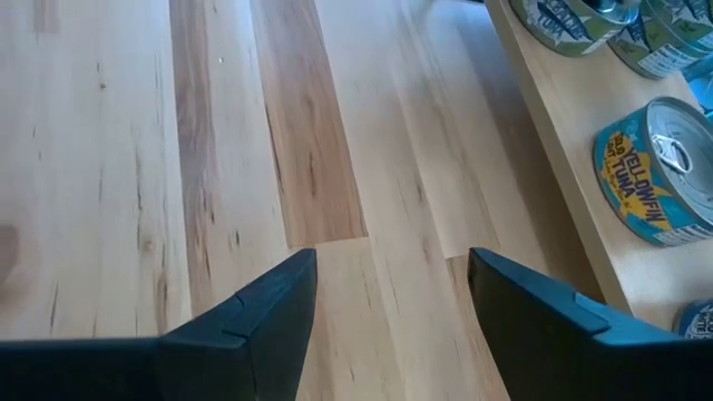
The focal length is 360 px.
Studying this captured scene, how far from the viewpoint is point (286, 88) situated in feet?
0.68

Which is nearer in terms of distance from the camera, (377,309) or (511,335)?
(511,335)

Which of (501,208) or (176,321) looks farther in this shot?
(501,208)

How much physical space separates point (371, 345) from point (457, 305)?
5.6 cm

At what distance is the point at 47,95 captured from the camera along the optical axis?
0.16 m

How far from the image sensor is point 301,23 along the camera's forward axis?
0.23 metres

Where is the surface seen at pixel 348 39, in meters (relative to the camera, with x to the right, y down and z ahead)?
(-0.011, -0.108, 0.241)

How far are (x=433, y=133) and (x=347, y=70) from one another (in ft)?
0.23

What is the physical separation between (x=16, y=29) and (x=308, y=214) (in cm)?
15.6

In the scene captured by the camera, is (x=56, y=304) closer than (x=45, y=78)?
Yes

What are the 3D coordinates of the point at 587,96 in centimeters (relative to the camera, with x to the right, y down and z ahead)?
(15.3, -7.2, 24.5)

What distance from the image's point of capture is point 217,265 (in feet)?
0.53

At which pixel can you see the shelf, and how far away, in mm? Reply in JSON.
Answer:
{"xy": [557, 123], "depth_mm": 221}

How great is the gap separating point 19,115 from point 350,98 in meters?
0.16

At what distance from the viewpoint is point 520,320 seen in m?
0.08

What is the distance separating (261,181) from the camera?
0.18m

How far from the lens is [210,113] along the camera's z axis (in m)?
0.18

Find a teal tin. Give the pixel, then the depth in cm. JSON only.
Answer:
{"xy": [653, 167], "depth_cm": 18.7}

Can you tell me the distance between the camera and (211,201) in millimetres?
169
